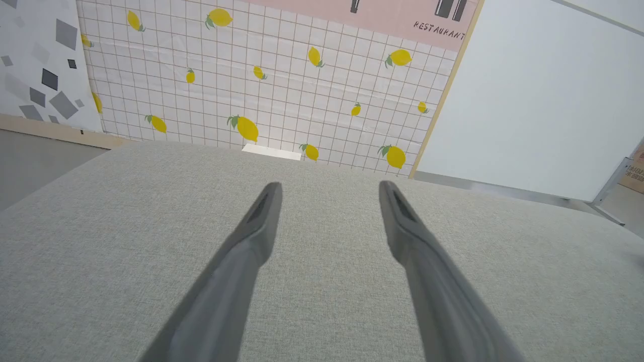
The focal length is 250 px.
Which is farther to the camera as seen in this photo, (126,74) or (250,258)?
(126,74)

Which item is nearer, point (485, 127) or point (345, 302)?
point (345, 302)

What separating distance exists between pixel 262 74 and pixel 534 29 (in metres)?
1.017

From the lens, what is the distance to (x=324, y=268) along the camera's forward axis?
0.807ft

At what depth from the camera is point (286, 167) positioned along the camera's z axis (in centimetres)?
42.2

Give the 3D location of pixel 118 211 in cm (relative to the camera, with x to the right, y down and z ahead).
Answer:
(-22.8, 4.5, 26.8)

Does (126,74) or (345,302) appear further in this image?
(126,74)

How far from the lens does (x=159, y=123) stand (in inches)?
36.70

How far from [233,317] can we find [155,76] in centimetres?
102.7

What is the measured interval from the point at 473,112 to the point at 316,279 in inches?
43.09

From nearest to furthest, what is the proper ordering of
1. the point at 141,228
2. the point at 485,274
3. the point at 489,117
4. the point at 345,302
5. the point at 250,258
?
the point at 250,258 → the point at 345,302 → the point at 141,228 → the point at 485,274 → the point at 489,117

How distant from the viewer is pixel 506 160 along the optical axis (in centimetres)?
114.6

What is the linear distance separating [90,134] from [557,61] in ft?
6.236

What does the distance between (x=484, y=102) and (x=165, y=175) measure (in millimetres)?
1165

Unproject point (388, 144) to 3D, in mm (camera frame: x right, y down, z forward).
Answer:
(263, -108, 950)

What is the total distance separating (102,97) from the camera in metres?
0.881

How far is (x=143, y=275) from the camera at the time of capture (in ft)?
0.682

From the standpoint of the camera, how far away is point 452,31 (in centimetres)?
76.7

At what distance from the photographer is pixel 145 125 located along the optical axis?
0.936 m

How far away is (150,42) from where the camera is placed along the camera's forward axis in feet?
2.577

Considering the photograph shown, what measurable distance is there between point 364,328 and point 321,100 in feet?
2.555

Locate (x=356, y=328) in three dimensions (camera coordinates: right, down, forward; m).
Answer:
(0.030, 0.132, 0.202)

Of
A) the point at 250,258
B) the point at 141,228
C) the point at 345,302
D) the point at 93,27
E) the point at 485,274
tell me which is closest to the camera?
the point at 250,258
